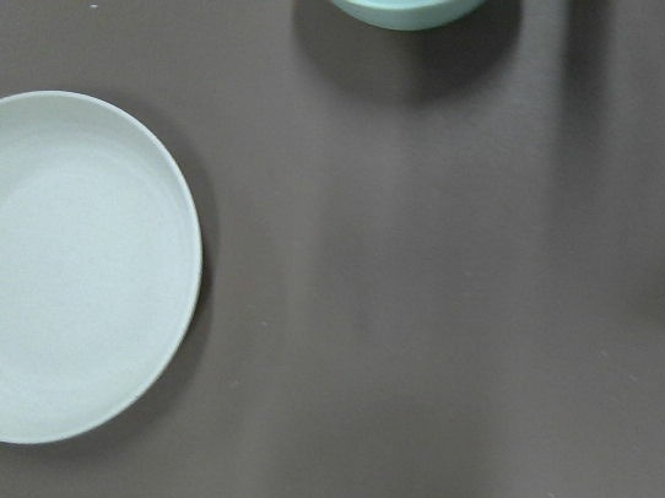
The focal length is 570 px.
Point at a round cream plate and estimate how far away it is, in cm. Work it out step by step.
Pixel: (86, 263)
Edge pixels: (101, 99), (101, 425)
Apparent size = 425 - 99 = 326 px
True size ≈ 18.7 cm
Depth = focal length × true size / apparent size = 570 × 18.7 / 326 = 32.7 cm
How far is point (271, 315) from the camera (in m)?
0.327
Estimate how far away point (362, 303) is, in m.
0.320
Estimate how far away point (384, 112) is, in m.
0.328
